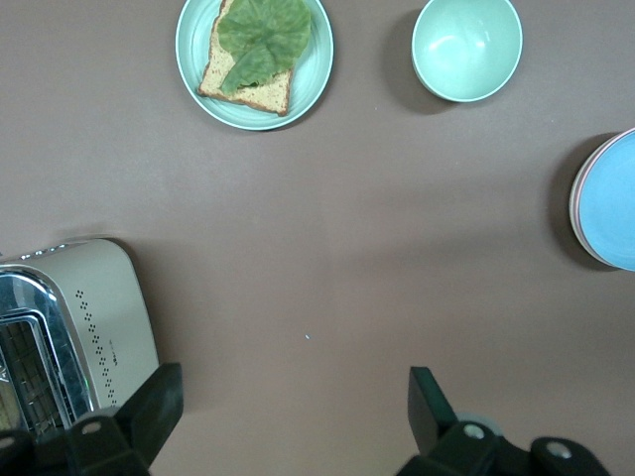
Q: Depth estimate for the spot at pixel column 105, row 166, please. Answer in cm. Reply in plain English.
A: Measured from the camera, the spot at pixel column 105, row 166 is 52.2 centimeters away.
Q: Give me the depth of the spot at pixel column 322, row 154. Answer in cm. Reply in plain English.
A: The spot at pixel column 322, row 154 appears at a camera distance of 52.8 centimeters.
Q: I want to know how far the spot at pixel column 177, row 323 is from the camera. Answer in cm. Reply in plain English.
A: From the lens, the spot at pixel column 177, row 323 is about 56.3 centimeters away.
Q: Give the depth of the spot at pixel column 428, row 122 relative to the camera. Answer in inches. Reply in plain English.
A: The spot at pixel column 428, row 122 appears at a camera distance of 20.7 inches.
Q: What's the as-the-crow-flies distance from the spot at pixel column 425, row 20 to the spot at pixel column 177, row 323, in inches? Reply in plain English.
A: The real-world distance between the spot at pixel column 425, row 20 and the spot at pixel column 177, row 323 is approximately 20.8 inches.
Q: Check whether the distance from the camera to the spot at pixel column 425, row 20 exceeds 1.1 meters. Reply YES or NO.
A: NO
